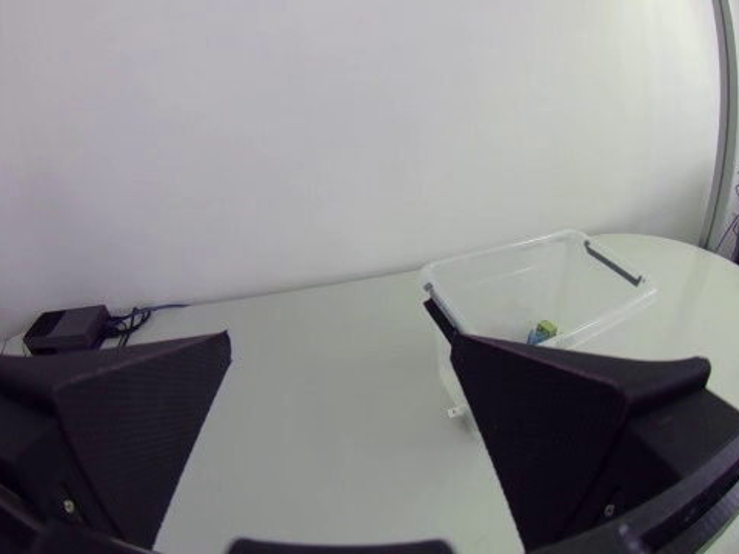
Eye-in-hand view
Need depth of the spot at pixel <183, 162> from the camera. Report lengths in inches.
22.3 inches.
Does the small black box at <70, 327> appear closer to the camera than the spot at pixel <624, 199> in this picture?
Yes.
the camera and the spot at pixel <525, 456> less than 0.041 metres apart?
No.
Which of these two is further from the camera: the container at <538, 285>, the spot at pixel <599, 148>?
The spot at pixel <599, 148>.
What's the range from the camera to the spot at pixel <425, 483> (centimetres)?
35.7 centimetres.
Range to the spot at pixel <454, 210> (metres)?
0.726 metres.
